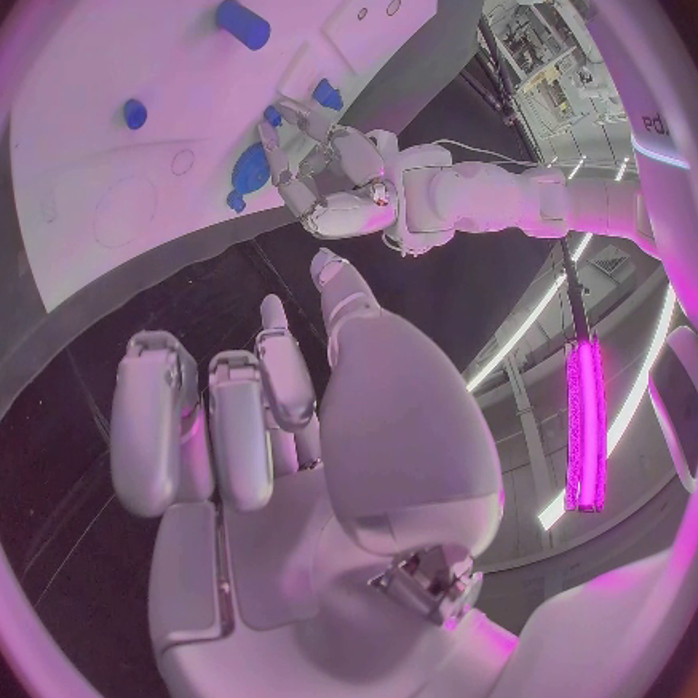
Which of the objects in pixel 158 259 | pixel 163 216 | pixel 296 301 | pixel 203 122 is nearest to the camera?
pixel 203 122

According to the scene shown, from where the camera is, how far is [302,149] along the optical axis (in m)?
0.271

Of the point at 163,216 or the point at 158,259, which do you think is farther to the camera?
the point at 158,259

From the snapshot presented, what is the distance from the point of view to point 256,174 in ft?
0.691

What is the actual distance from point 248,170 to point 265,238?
852mm

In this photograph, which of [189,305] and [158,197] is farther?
[189,305]

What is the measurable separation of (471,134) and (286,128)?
0.665 metres

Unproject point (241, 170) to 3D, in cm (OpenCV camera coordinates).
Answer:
(-12.0, -16.3, 19.2)

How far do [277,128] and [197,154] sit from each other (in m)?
0.107

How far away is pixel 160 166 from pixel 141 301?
26.86 inches

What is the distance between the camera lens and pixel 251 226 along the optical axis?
0.344m

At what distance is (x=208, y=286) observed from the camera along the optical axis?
2.374ft

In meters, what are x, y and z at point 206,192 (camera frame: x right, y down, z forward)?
(-0.158, -0.141, 0.184)

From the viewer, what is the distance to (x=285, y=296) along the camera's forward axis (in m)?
1.005

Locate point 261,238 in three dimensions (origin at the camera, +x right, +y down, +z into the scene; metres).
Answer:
(-0.429, -0.435, 0.947)

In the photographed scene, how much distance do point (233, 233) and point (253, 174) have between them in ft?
0.431

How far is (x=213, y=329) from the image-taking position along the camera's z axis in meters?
0.687

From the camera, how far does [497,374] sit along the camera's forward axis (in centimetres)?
252.3

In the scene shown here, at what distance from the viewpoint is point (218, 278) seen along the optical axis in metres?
0.765

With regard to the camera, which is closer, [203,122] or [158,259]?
[203,122]

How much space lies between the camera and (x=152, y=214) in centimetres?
13.5

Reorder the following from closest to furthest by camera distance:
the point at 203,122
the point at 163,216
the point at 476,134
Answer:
the point at 203,122, the point at 163,216, the point at 476,134

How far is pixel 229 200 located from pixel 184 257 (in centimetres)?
9.2
